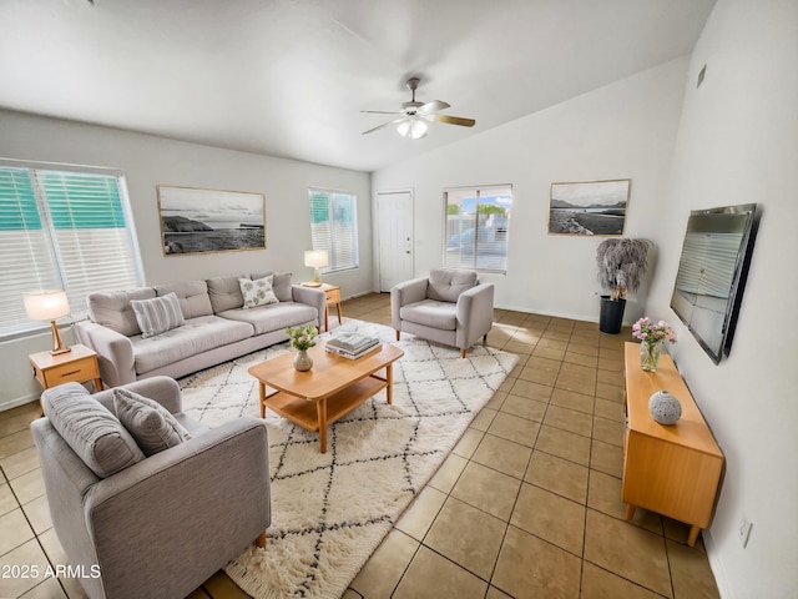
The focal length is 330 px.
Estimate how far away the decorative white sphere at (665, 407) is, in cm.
161.5
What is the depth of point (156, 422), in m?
1.269
